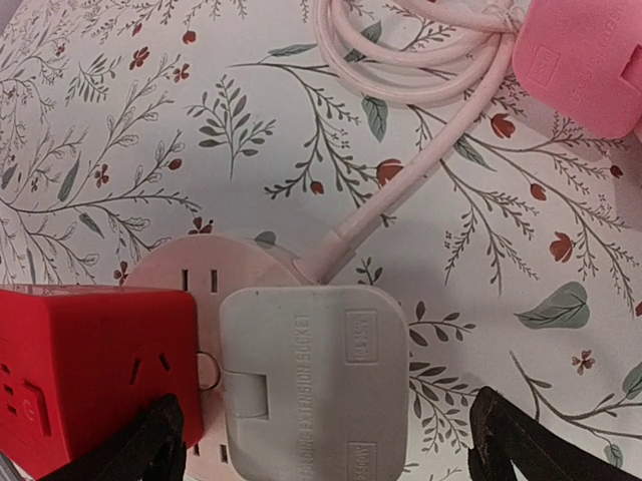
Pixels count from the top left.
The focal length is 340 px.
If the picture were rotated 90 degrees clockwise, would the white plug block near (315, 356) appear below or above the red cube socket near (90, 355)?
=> Below.
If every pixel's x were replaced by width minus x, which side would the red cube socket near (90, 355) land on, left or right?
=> Right.
